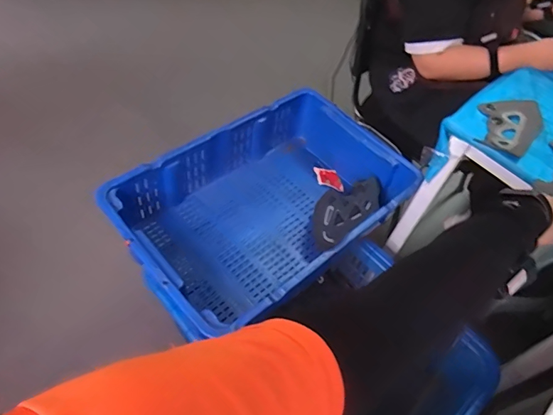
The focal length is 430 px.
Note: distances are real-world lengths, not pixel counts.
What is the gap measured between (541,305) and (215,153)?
1.133 m

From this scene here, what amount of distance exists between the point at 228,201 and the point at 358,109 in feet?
1.764

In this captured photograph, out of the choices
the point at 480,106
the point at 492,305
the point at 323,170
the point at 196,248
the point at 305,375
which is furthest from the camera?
the point at 492,305

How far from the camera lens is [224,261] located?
1.013 m

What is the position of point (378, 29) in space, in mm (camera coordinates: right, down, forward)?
(287, -501, 1214)

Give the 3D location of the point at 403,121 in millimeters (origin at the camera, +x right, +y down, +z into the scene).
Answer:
(366, -247, 1242)

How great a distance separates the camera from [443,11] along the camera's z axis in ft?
3.655

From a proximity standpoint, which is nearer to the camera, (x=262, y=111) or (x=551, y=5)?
(x=262, y=111)

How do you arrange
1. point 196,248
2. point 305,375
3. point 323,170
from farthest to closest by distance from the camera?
point 323,170 → point 196,248 → point 305,375

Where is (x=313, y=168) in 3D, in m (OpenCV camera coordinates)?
(0.105, -0.109, 1.211)

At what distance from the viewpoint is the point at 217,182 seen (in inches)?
45.76

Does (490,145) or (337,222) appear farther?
(337,222)

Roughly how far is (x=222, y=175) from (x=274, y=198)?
157 mm

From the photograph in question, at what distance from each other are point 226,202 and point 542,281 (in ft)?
3.387

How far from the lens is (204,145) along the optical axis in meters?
1.050

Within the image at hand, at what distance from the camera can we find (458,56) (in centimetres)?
105.7

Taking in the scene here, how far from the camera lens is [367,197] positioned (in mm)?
1072

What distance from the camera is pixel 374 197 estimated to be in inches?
42.47

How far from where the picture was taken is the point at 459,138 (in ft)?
2.792

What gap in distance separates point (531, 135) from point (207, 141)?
69.9 cm

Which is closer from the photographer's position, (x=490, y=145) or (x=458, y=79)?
(x=490, y=145)

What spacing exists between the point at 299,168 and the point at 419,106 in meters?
0.372

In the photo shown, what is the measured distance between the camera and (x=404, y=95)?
1.224m
